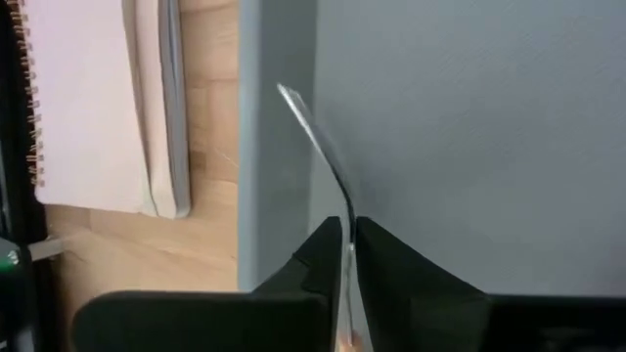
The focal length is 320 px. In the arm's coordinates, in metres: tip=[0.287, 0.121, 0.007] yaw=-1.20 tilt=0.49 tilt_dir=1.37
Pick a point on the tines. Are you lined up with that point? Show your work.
Tines: at (293, 101)
Spot straight below the gripper: (358, 224)
Offset right in the picture ≈ -0.022 m
Offset up in the picture ≈ 0.047 m
Picture right, in the arm's axes = (cos(yaw), sin(yaw)) = (cos(-1.20), sin(-1.20)) = (0.362, -0.932)
Picture up, in the arm's axes = (-sin(yaw), cos(yaw)) = (0.932, 0.362)
Move = offset right · picture right + offset up · picture up = -0.022 · (0.362, -0.932) + 0.047 · (0.932, 0.362) = (0.036, 0.038) m
Target = tip + move = (0.287, 0.121) + (0.036, 0.038) = (0.323, 0.159) m
Length of the move = √(0.036² + 0.038²) = 0.052 m
Lined up (within 0.02 m)? 0.052 ≥ 0.02, so no
